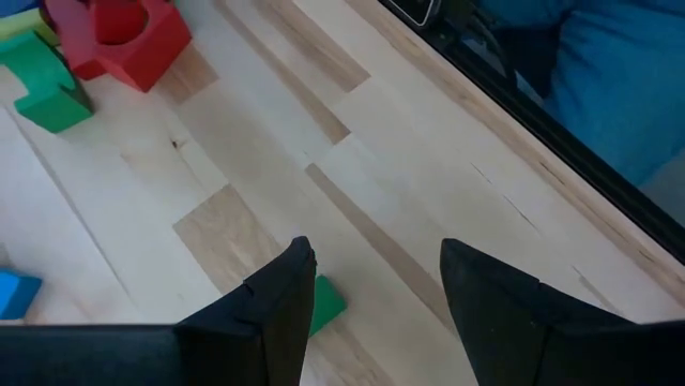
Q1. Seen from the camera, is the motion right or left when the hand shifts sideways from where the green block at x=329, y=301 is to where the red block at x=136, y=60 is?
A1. left

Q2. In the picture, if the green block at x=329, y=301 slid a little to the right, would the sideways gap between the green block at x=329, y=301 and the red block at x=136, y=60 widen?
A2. yes

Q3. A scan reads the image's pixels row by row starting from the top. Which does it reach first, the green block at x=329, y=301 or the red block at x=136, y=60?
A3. the red block

